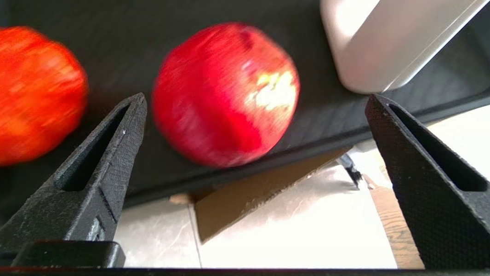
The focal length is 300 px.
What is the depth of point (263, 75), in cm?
15.2
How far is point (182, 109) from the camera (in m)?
0.157
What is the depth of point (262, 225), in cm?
102.7
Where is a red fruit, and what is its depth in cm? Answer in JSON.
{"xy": [226, 90], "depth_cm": 14.6}
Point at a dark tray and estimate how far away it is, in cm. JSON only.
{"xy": [118, 0], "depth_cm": 25.5}
